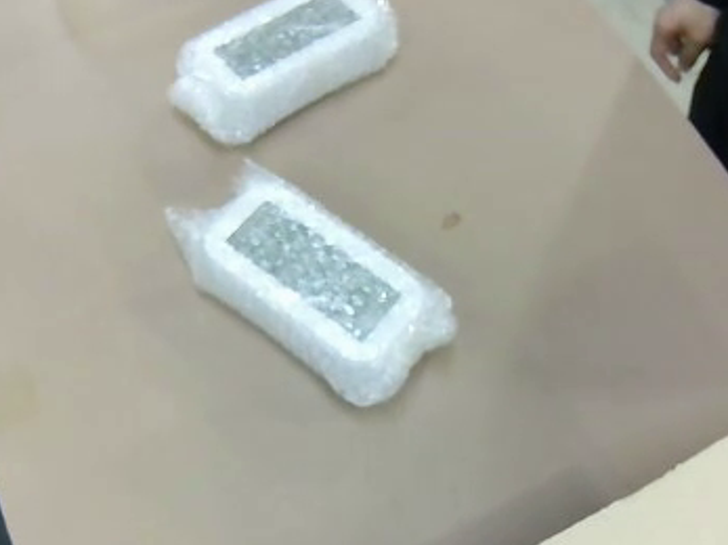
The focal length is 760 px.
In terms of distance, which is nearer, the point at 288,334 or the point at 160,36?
the point at 288,334

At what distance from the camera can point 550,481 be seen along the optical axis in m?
0.46

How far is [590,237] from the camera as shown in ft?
1.77

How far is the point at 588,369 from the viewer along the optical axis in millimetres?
492

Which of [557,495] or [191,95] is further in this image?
[191,95]

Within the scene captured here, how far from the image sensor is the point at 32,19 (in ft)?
2.05

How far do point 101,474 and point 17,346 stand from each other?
11.2cm

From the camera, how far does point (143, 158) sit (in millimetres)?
554

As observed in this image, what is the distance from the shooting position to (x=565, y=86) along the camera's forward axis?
60.6 centimetres

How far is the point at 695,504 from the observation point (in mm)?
330

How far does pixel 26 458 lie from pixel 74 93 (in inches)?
11.87

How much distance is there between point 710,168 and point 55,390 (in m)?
0.53

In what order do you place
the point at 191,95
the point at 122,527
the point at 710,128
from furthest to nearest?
the point at 710,128 → the point at 191,95 → the point at 122,527

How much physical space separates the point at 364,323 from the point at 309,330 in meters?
0.03

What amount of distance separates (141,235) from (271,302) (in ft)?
0.44

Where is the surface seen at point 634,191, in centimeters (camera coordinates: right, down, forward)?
(20.9, -6.6, 56.2)

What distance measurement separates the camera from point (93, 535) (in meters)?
0.42

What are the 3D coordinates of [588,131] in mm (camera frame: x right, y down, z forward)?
(179, -117, 587)

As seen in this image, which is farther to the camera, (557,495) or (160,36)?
(160,36)

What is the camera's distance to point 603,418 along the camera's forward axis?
47.7 cm

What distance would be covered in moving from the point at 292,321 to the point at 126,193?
0.603ft

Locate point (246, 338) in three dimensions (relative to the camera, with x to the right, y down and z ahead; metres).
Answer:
(-0.077, 0.042, 0.490)

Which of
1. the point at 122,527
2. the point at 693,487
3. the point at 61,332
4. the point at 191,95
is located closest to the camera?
the point at 693,487
